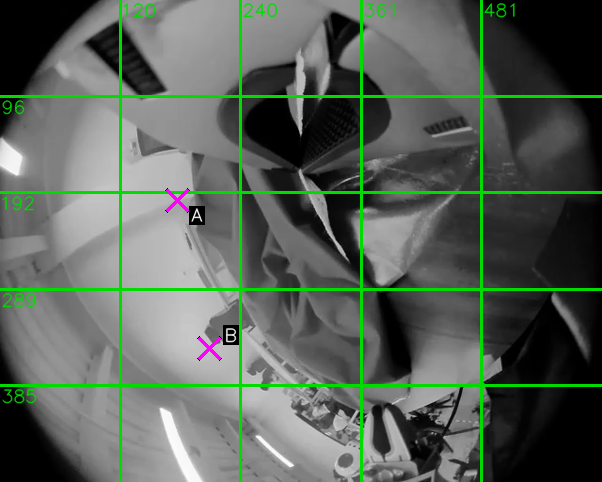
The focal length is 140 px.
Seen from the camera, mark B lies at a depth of 1.97 m.
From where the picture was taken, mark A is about 1.50 m away.
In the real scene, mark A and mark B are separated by 2.55 m, point to point.
